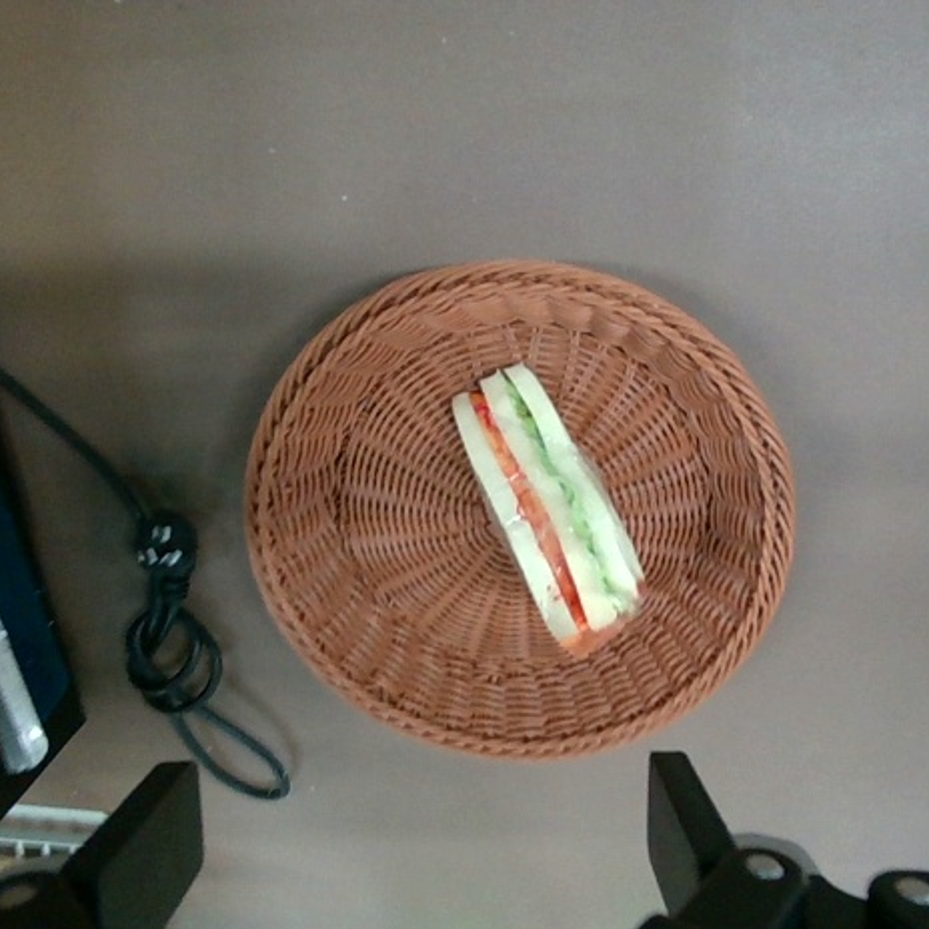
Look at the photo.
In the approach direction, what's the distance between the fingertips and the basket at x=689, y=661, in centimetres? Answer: 28.1 cm
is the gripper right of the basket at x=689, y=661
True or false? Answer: false
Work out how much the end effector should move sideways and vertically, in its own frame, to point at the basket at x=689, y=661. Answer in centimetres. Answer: right: 10.5 cm and down: 9.6 cm
